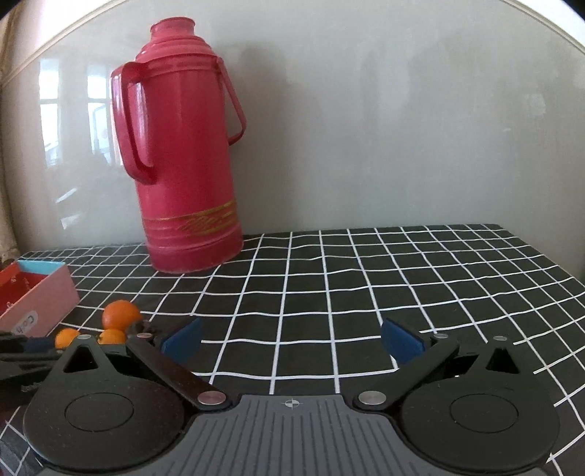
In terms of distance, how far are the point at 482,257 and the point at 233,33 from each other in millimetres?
535

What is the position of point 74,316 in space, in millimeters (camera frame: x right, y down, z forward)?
(-275, 80, 255)

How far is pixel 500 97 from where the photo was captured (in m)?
0.360

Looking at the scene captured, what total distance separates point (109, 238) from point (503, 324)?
68.3 centimetres

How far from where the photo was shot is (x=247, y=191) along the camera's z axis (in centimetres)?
45.3

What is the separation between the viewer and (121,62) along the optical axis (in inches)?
13.96

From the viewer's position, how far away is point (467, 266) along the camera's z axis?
314 millimetres

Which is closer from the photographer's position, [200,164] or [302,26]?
[200,164]

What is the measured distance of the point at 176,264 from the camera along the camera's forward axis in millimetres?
343

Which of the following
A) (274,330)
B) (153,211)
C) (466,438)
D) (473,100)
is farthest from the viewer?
(473,100)

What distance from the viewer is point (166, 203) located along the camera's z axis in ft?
1.032

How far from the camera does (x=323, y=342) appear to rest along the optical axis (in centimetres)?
22.1

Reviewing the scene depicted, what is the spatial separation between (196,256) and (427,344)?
1.033 feet

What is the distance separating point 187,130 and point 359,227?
32.4 cm

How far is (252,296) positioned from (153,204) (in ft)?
0.583

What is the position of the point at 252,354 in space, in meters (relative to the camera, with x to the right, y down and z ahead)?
(-0.034, 0.083, 0.212)

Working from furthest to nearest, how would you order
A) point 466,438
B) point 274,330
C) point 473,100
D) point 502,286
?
point 473,100 → point 502,286 → point 274,330 → point 466,438

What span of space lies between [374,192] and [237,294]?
0.294 m

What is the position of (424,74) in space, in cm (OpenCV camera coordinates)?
(22.9, -31.1, 36.3)

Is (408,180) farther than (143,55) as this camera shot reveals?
Yes

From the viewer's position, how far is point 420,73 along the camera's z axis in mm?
363

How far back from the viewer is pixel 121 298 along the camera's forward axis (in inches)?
11.53

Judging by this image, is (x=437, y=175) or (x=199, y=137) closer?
(x=199, y=137)
